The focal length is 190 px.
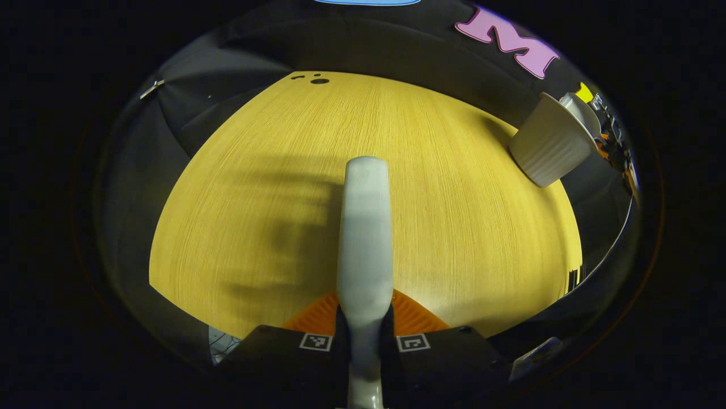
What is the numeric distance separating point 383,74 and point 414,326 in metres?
0.718

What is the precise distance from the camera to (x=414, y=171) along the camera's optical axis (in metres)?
0.266

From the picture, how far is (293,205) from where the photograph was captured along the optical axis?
0.211 metres

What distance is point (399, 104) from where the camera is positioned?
378mm

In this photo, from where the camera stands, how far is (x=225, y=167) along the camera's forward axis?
0.223m

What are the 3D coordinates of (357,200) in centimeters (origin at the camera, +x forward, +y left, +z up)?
(13.1, 0.3, 0.6)

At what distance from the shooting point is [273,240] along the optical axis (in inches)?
7.32

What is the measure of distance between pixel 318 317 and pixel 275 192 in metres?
0.182

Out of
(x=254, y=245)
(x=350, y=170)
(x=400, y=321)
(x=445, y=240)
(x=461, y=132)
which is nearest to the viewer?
(x=400, y=321)

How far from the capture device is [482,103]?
0.469 metres

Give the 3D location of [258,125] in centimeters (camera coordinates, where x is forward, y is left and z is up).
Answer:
(27.8, 20.3, 18.2)

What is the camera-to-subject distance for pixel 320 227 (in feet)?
0.664

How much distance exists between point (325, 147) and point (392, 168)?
110 millimetres

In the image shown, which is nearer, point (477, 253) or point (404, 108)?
point (477, 253)

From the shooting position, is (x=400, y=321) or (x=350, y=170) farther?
(x=350, y=170)

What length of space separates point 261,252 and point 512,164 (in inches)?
22.36

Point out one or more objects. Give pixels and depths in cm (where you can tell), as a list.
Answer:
- white broom handle [364,228]: 12.1 cm
- white ribbed garbage bin [553,142]
- wooden desktop [453,228]: 22.7 cm

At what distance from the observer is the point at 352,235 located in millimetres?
119
